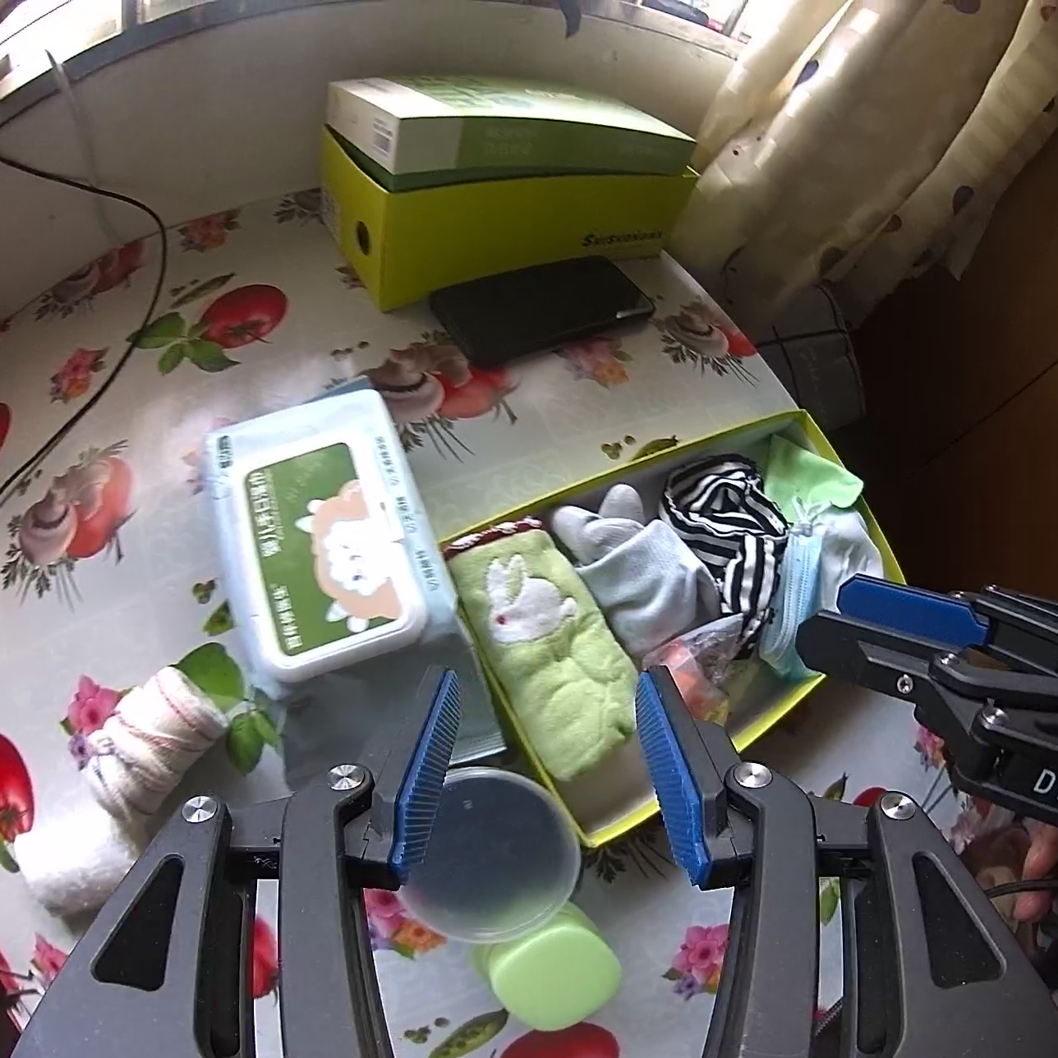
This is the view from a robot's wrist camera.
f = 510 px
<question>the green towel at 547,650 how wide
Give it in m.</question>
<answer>0.06</answer>
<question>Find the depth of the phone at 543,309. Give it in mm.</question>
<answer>330</answer>
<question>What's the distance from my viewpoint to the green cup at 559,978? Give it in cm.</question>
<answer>14</answer>
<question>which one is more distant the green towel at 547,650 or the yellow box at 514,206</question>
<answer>yellow box</answer>
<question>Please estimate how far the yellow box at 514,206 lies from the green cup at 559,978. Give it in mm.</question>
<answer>416</answer>
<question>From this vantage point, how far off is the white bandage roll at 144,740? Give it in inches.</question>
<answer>6</answer>
